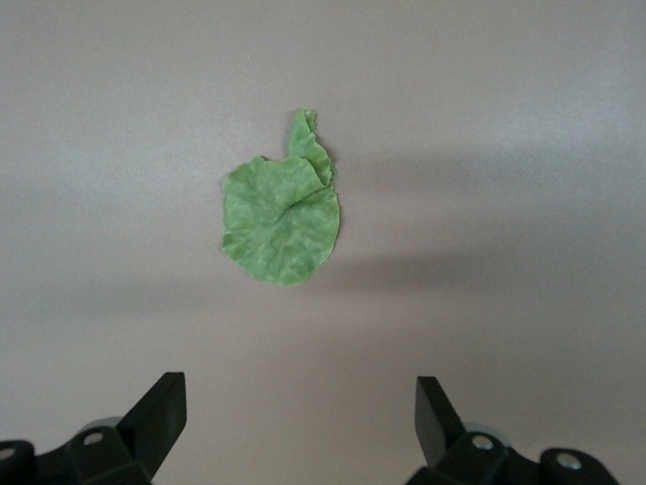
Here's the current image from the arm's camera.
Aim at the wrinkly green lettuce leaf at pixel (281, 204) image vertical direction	up
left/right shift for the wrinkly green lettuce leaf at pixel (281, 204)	2.8 cm left
